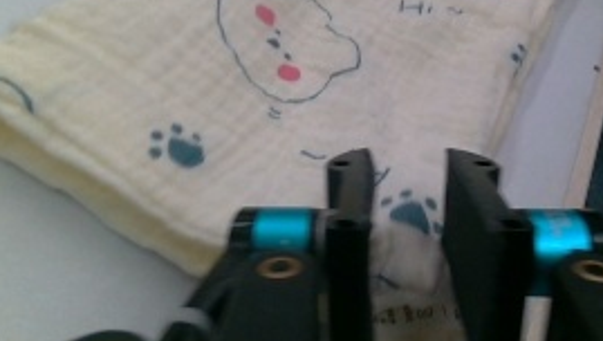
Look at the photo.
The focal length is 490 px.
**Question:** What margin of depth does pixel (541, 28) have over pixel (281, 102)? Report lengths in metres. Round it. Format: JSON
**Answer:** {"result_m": 0.04}

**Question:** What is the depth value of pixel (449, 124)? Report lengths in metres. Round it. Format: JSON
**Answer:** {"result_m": 0.16}

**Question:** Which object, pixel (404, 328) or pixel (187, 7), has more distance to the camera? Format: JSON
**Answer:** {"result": "pixel (187, 7)"}

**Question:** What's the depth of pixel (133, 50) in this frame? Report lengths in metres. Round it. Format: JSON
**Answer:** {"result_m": 0.15}

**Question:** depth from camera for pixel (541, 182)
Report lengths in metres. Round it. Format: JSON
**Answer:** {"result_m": 0.15}

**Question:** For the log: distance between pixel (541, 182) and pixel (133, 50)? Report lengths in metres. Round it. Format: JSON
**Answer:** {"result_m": 0.13}

